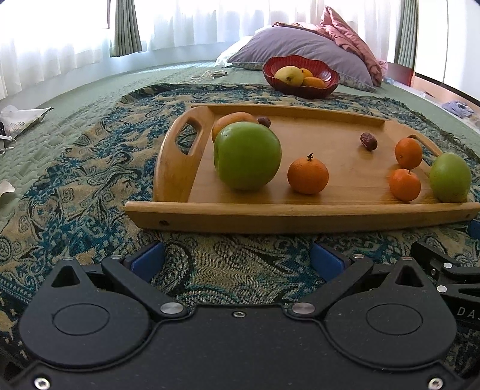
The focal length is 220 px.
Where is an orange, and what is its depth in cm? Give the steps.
Location: (307, 175)
Edge pixels: (299, 158), (316, 193)
Size in the image = √((316 − 299)² + (193 − 158)²) = 39 px
Real size ≈ 3.3 cm
Depth = focal length × real size / size in the image = 220 × 3.3 / 39 = 18.6 cm
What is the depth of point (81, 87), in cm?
103.9
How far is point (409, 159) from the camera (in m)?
0.215
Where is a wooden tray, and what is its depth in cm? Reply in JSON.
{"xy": [300, 125], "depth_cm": 31.7}
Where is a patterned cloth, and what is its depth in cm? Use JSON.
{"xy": [70, 213], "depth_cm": 17.3}
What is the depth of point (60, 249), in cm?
14.0
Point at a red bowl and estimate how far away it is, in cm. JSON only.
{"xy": [319, 68], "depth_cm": 56.7}
